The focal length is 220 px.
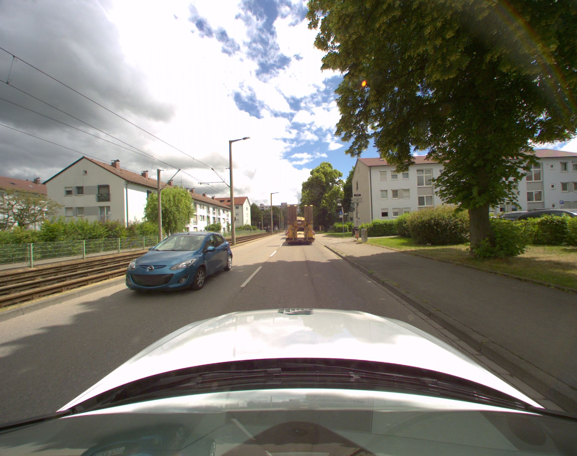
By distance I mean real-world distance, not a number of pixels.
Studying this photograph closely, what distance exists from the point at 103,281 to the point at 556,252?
51.6ft

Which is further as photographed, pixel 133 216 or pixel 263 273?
pixel 133 216

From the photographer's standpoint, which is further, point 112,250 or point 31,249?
point 112,250

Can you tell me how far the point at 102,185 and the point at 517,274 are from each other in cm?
3933

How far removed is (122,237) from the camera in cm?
1805

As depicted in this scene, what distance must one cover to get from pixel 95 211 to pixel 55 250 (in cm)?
1993

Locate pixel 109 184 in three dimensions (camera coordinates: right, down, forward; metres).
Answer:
(-24.46, -5.56, 28.84)

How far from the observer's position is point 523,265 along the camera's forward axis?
582 centimetres

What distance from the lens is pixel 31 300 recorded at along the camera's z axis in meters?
5.08

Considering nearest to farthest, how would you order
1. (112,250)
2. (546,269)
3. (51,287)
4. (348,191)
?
(546,269) → (51,287) → (112,250) → (348,191)

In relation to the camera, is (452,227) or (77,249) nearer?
(452,227)

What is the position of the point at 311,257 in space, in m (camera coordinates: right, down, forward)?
(1.01, 1.56, 11.10)

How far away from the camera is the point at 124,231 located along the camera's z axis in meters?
18.4

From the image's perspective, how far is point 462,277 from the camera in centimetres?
547

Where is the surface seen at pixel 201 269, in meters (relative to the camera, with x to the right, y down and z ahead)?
(-2.39, 1.13, 5.68)

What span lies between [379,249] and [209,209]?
50392mm

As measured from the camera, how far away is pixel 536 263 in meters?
5.84

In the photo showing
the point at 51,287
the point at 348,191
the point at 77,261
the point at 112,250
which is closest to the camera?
the point at 51,287

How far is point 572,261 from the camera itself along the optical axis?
19.1 feet

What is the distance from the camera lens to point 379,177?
29.5 m

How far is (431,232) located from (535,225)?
13.9 feet

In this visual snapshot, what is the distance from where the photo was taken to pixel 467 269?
20.3 feet

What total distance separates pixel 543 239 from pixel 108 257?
23998 millimetres
